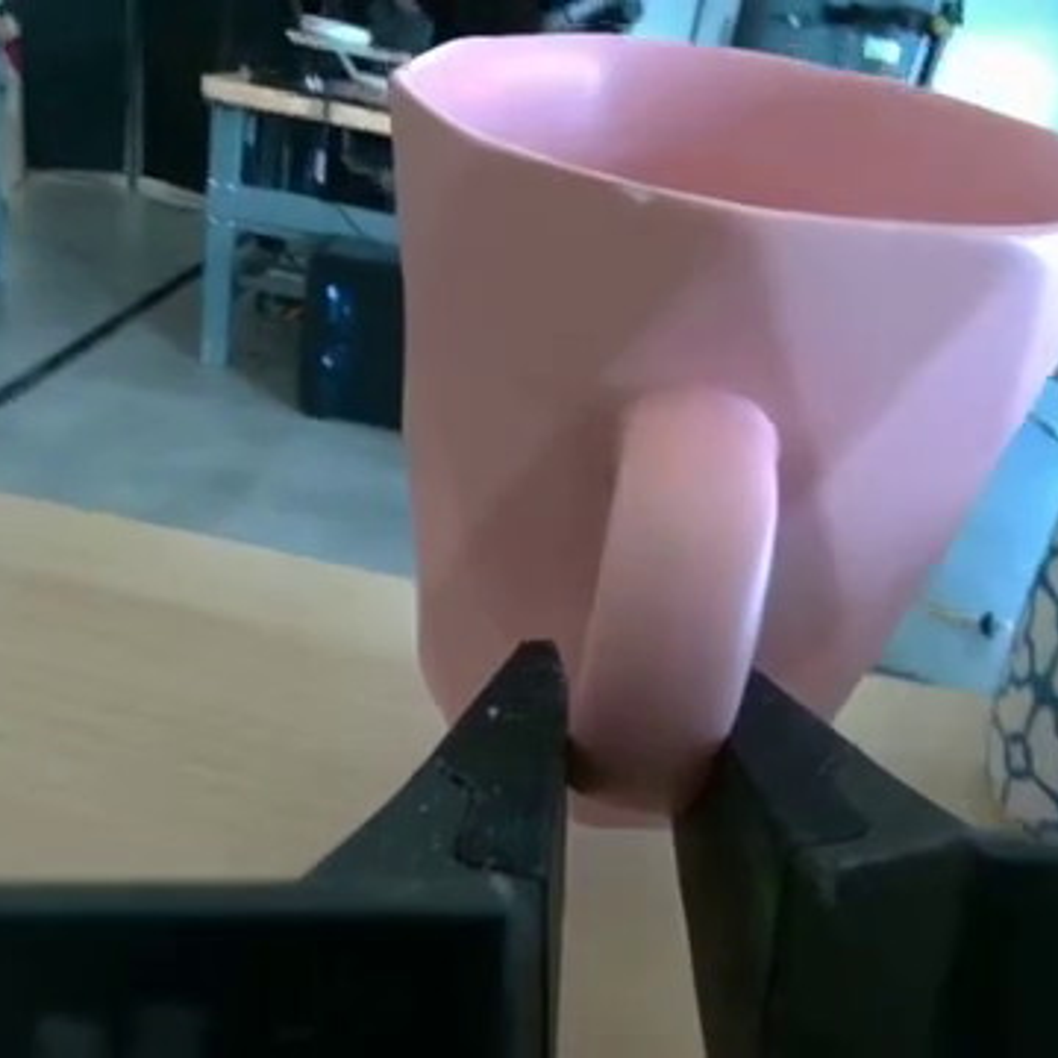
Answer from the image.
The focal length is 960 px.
Query: Pushing it away from the image centre, which direction does the pink mug go: right or left?
Result: Right.
Query: Counting pixel rows from the top of the image, which of the pink mug or the pink handle has the higher row index?
Result: The pink handle.
Query: Counting pixel rows from the top of the image, which of the pink mug or the pink handle has the lower row index?
Result: The pink mug.
